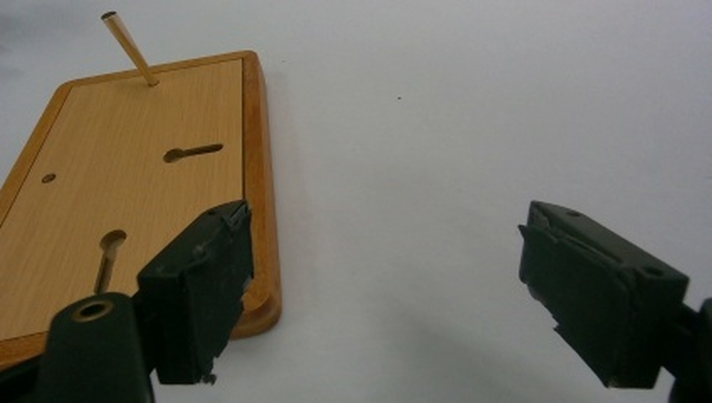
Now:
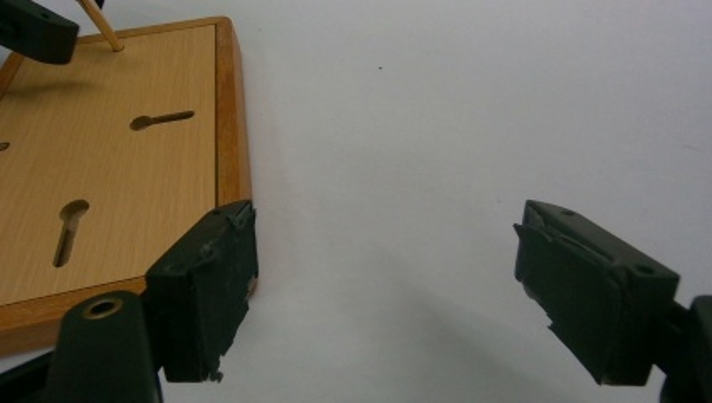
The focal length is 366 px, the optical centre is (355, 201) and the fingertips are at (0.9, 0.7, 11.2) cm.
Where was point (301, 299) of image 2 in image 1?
[322, 329]
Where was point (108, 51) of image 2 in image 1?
[144, 86]
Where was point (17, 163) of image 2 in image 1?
[62, 194]
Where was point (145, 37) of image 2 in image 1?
[177, 72]
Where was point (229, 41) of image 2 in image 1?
[255, 74]
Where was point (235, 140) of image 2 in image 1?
[261, 171]
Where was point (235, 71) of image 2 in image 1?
[261, 104]
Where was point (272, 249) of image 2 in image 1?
[295, 279]
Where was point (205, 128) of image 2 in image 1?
[233, 160]
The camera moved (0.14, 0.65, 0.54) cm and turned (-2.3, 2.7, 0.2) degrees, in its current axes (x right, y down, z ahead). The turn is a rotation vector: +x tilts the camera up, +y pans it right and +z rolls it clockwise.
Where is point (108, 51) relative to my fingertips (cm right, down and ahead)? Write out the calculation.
In image 1: (144, 86)
Lens distortion: small
Corrected for the turn = (144, 86) rotated by (2.3, -2.7, -0.2) degrees = (117, 67)
Shift in y = 67 − 51 = 16 px
Pixels from centre = 67 − 201 = -134 px
Depth = (focal length × move down − pixels from centre × move ahead) ÷ shift = (366 × 0.65 − (-134) × 0.54) ÷ 16 = (237.9 − (-72.36)) ÷ 16 = 310.26 ÷ 16 = 19.4 cm
Right of the camera = (x − centre x) × depth ÷ focal length = (108 − 355) × 19.4 ÷ 366 = -13.1 cm
Down from the camera = (y − centre y) × depth ÷ focal length = (51 − 201) × 19.4 ÷ 366 = -8.0 cm
Offset = (right, down, depth) − fingertips = (-13.1, -8.0, 19.4) − (0.9, 0.7, 11.2) = (-14.0, -8.7, 8.2) cm
Would closing now pinch that exact spot? no
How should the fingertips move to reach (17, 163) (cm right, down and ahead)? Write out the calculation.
In image 1: (62, 194)
Lens distortion: small
Corrected for the turn = (62, 194) rotated by (2.3, -2.7, -0.2) degrees = (32, 180)
Shift in y = 180 − 163 = 17 px
Pixels from centre = 180 − 201 = -21 px
Depth = (focal length × move down − pixels from centre × move ahead) ÷ shift = (366 × 0.65 − (-21) × 0.54) ÷ 17 = (237.9 − (-11.34)) ÷ 17 = 249.24 ÷ 17 = 14.7 cm
Right of the camera = (x − centre x) × depth ÷ focal length = (17 − 355) × 14.7 ÷ 366 = -13.6 cm
Down from the camera = (y − centre y) × depth ÷ focal length = (163 − 201) × 14.7 ÷ 366 = -1.5 cm
Offset = (right, down, depth) − fingertips = (-13.6, -1.5, 14.7) − (0.9, 0.7, 11.2) = (-14.5, -2.2, 3.5) cm
Would closing now pinch that exact spot? no
